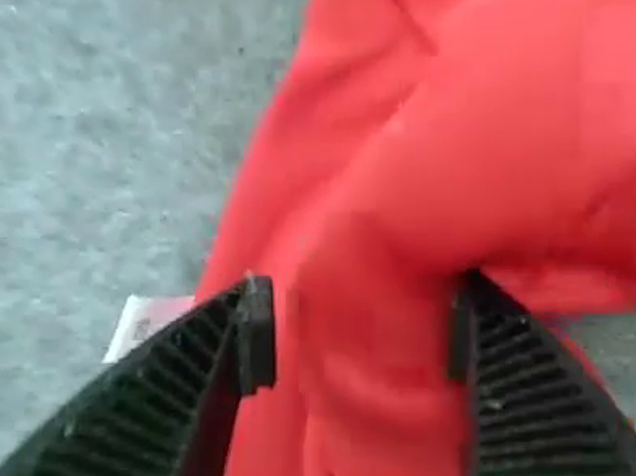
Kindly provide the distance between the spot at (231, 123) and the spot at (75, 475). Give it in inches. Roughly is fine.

4 inches

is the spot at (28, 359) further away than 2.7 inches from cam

yes

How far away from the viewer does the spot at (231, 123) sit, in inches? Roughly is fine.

6 inches

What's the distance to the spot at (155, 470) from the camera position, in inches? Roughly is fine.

3 inches

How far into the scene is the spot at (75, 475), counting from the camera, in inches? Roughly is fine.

3 inches

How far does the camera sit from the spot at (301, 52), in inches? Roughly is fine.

6 inches

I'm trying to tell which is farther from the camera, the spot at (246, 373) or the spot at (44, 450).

the spot at (246, 373)

